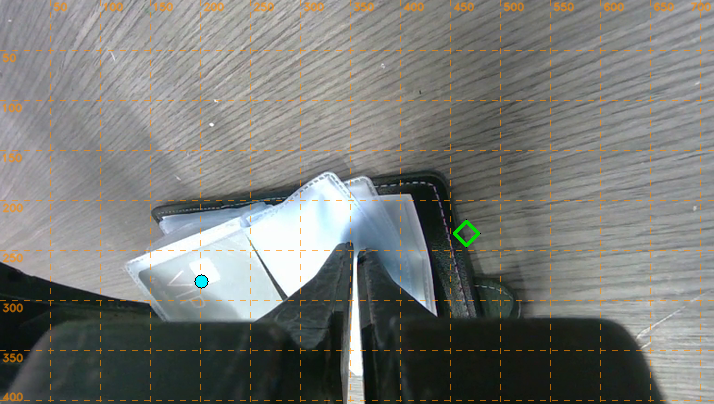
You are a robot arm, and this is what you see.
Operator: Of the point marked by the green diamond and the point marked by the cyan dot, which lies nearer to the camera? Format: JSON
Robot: {"result": "point marked by the green diamond"}
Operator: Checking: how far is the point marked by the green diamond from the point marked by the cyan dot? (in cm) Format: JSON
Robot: {"result_cm": 12.0}
